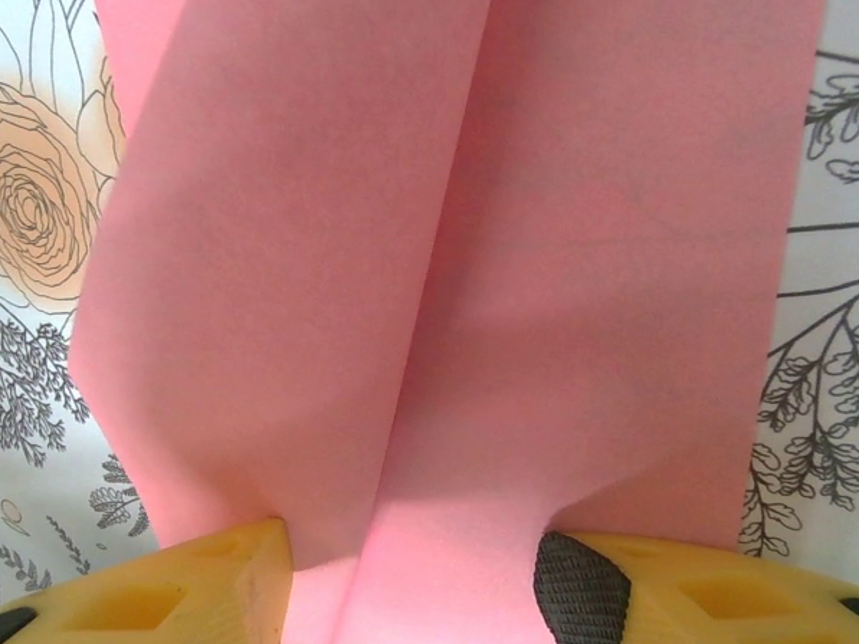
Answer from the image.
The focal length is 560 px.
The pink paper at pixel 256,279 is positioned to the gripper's left.
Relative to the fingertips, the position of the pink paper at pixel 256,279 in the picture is higher.
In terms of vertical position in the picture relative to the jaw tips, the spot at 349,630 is further down.
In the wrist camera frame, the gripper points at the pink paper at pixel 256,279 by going up.
